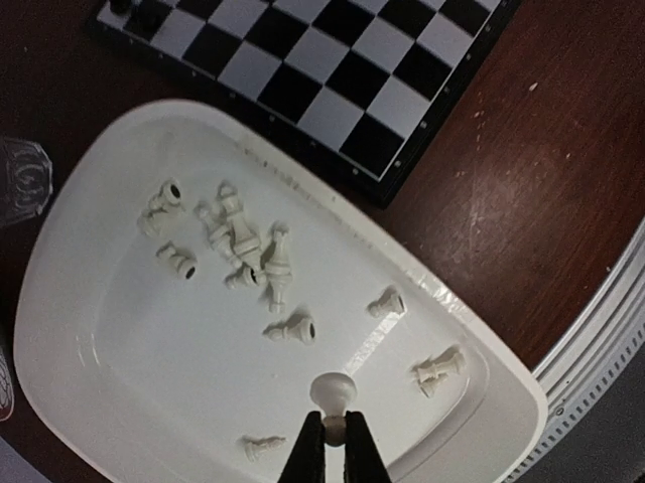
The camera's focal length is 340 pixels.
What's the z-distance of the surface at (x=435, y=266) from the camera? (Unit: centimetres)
24.4 cm.
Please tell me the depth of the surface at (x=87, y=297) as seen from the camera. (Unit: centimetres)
22.2 cm.
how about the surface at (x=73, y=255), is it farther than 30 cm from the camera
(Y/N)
N.
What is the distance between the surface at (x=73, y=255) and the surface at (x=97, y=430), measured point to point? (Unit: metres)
0.162 m.
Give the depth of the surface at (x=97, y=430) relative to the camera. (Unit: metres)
0.218 m.
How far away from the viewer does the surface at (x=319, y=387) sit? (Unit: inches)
4.4 in.
